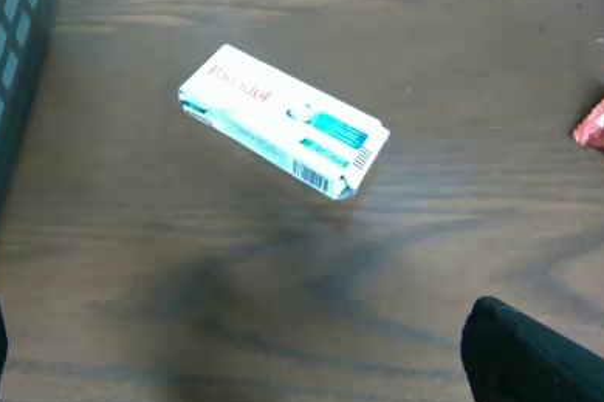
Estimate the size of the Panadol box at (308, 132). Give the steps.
True size ≈ 12.8 cm
Edge pixels: (200, 69), (370, 168)
Apparent size = √((370 - 200)² + (168 - 69)²) = 197 px
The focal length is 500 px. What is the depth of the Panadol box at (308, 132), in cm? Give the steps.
Distance from the camera = focal length × true size / apparent size = 500 × 12.8 / 197 = 32.5 cm
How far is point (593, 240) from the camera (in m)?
0.280
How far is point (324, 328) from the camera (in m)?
0.267
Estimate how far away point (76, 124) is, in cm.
34.9
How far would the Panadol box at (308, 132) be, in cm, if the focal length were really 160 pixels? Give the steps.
Distance from the camera = focal length × true size / apparent size = 160 × 12.8 / 197 = 10.4 cm
